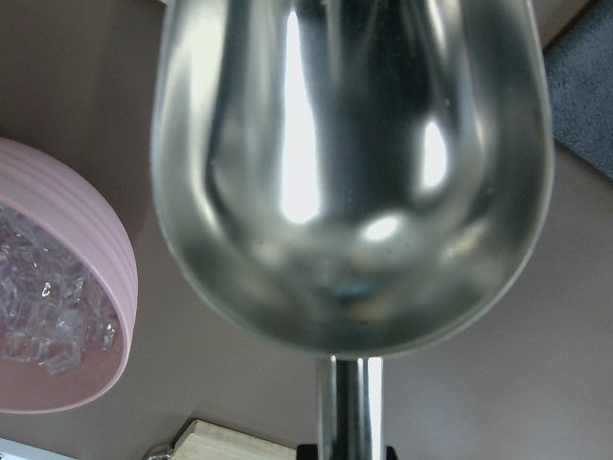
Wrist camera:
Q: Quick one: depth of pixel x=592, y=101? I need it in mm. Number only.
A: 253
Q: Please compute the straight-line distance between pixel x=174, y=62 and pixel x=233, y=179. I need it in mm. Number only.
A: 43
Q: From this vantage point, how far off is pixel x=484, y=404? I need it in mm. Number only.
A: 442
